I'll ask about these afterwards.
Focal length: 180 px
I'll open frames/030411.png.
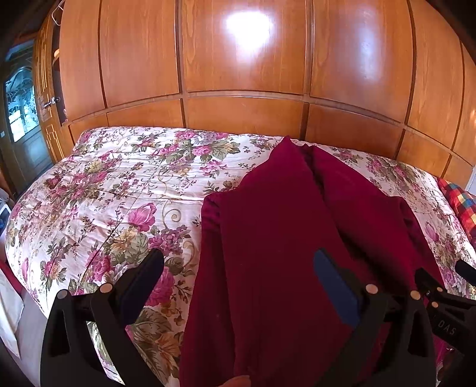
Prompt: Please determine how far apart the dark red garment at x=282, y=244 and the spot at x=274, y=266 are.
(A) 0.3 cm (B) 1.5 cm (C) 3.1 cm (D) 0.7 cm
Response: C

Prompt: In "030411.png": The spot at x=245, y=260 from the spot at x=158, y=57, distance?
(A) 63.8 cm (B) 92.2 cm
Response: A

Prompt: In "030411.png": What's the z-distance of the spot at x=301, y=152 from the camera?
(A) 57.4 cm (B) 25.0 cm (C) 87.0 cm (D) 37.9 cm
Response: D

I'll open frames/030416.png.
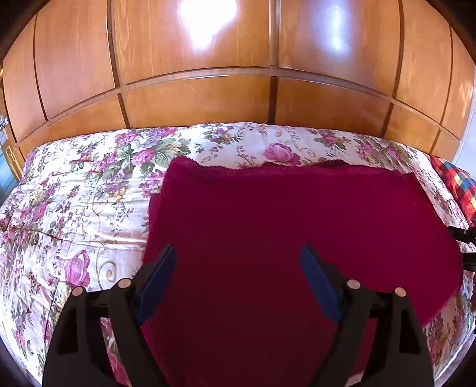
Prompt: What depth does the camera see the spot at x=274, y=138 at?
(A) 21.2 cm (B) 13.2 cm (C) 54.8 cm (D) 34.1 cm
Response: D

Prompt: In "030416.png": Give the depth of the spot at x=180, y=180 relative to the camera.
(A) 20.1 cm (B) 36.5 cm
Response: A

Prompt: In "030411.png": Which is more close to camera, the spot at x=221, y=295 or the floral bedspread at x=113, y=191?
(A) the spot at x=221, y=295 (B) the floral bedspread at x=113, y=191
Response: A

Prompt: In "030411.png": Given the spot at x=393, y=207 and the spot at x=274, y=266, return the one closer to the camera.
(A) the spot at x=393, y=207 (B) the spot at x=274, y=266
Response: B

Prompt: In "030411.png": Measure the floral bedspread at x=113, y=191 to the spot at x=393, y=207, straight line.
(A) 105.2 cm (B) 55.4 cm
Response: B

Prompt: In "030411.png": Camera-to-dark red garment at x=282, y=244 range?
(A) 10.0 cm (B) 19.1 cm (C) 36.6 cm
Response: B

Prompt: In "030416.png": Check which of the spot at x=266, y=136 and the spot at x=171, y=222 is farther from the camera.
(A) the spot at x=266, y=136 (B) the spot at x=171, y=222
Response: A

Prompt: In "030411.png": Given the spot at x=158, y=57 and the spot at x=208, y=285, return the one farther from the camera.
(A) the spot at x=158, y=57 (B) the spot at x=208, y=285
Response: A

